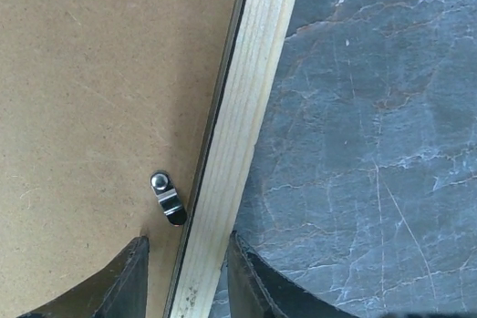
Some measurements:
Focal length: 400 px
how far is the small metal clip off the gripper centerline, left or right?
0.6 cm left.
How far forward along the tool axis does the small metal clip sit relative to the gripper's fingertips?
1.0 cm.
